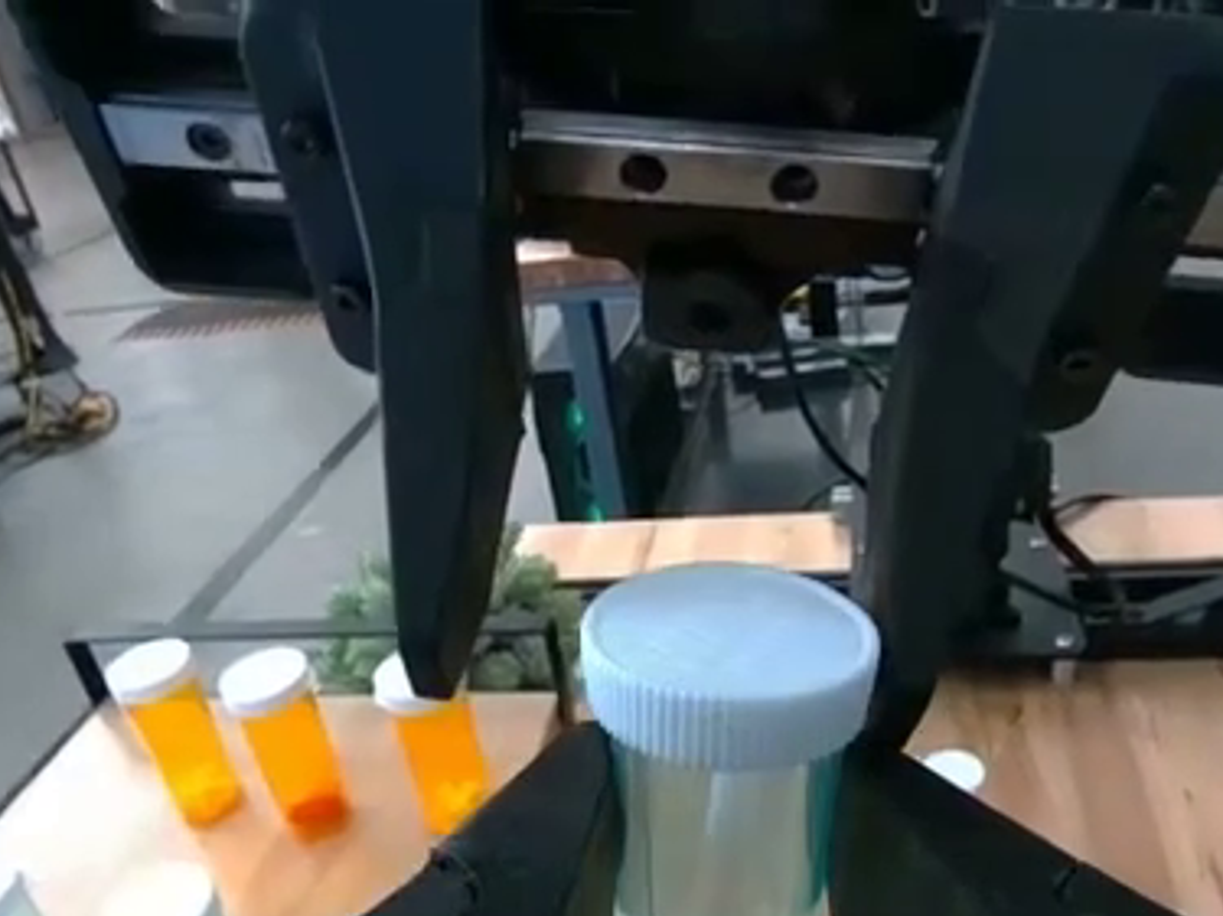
For the bottle @ (151, 679) versus the white ribbed cap @ (732, 650), the deeper object is the bottle.
The white ribbed cap @ (732, 650) is approximately 2.7 centimetres in width.
